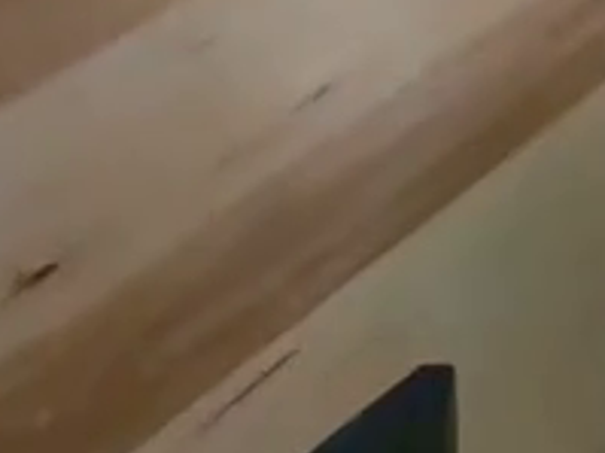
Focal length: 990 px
### What depth does the camera see point (x=372, y=302) at? (Unit: millimetres) Reply in plain English.
Looking through the camera, point (x=372, y=302) is about 139 mm away.

### What depth does the camera see point (x=551, y=296) at? (Unit: millimetres) Reply in plain English.
Looking through the camera, point (x=551, y=296) is about 147 mm away.

### What depth does the camera see point (x=156, y=31) at? (Unit: millimetres) Reply in plain English.
Looking through the camera, point (x=156, y=31) is about 132 mm away.

